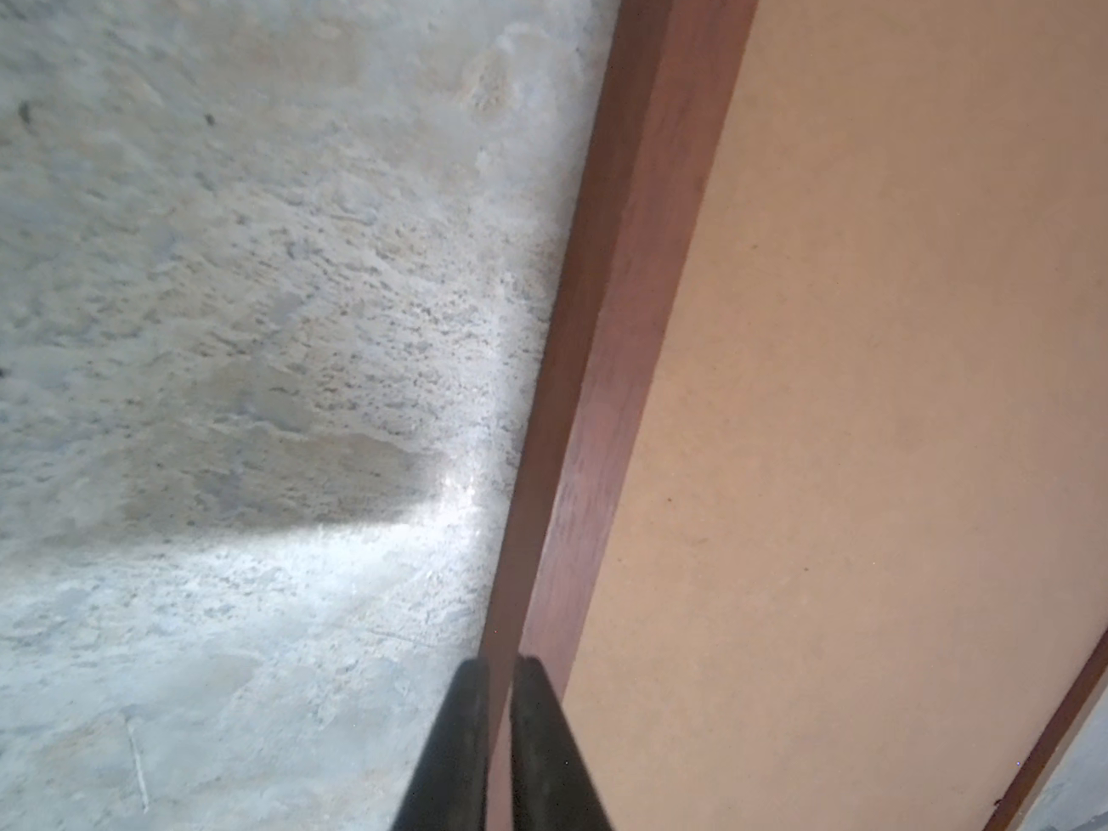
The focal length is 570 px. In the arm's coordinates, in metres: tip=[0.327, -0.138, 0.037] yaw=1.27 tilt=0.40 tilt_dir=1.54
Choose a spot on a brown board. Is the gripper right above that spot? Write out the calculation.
Brown board: pixel (1024, 197)
Where the gripper would land: (447, 568)
Gap right in the image ~ 0.149 m
Gap up in the image ~ 0.065 m
Image right, in the arm's axes = (cos(yaw), sin(yaw)) = (cos(1.27), sin(1.27)) = (0.296, 0.955)
Image up, in the arm's axes = (-sin(yaw), cos(yaw)) = (-0.955, 0.296)
Move = gap right * image right + gap up * image up = 0.149 * (0.296, 0.955) + 0.065 * (-0.955, 0.296) = (-0.018, 0.162) m
New position = tip + move = (0.327, -0.138) + (-0.018, 0.162) = (0.309, 0.024) m
Distance to move = sqrt((-0.018)**2 + 0.162**2) = 0.163 m
Lined up (within 0.02 m)? 0.163 >= 0.02, so no
